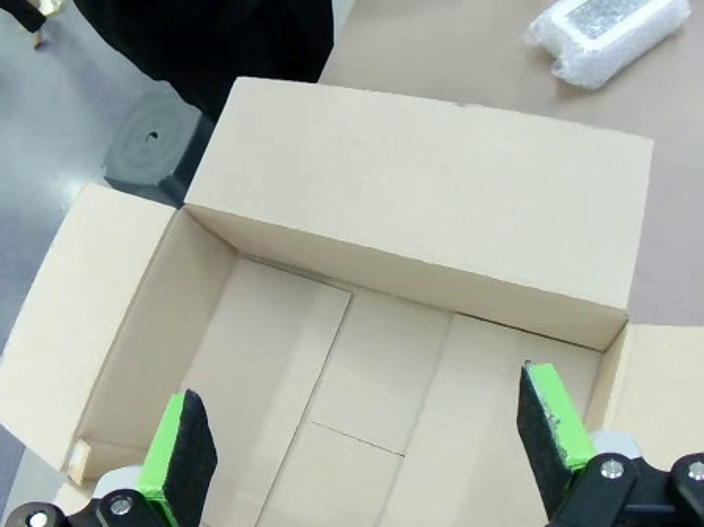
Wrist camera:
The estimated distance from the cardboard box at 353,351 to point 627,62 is 0.374 metres.
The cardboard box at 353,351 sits 0.477 metres from the camera.
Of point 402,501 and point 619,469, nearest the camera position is point 619,469.
